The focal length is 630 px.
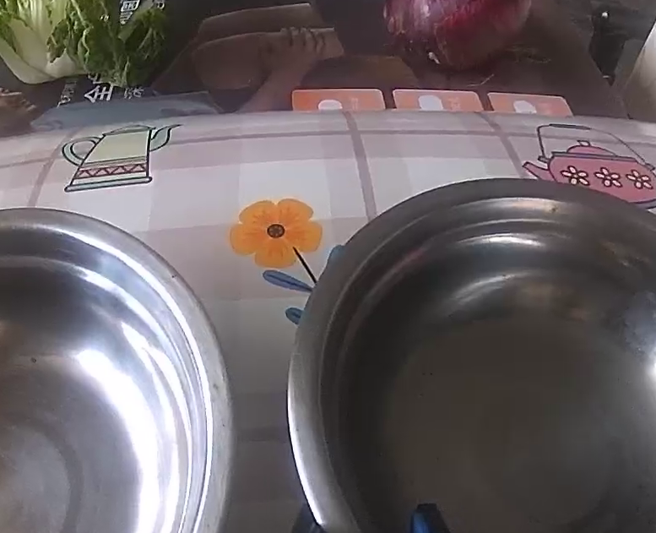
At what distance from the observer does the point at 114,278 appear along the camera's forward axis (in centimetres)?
18.6

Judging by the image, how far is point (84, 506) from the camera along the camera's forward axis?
0.580ft

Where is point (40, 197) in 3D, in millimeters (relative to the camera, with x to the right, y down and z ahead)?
(-129, -35, 263)

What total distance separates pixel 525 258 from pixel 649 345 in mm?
52

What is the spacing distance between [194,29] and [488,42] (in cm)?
21.1

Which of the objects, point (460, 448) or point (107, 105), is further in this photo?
point (107, 105)

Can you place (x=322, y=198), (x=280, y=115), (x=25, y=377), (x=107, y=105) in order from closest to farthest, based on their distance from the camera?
1. (x=25, y=377)
2. (x=322, y=198)
3. (x=280, y=115)
4. (x=107, y=105)

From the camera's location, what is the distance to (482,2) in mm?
359

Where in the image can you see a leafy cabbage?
(48,8)

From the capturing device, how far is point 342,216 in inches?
10.13

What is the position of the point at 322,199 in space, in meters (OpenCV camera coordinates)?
(-0.002, -0.028, 0.263)

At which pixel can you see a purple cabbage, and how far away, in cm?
[459, 8], 36.1 cm

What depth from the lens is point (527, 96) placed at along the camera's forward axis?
0.404 metres

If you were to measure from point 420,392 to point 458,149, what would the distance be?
147 mm

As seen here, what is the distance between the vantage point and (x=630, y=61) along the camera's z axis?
635 mm

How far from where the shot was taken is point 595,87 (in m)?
0.418

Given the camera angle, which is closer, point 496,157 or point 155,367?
point 155,367

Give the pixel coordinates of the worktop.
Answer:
(447, 168)

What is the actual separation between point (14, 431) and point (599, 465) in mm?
190

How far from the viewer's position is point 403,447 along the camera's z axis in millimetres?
170
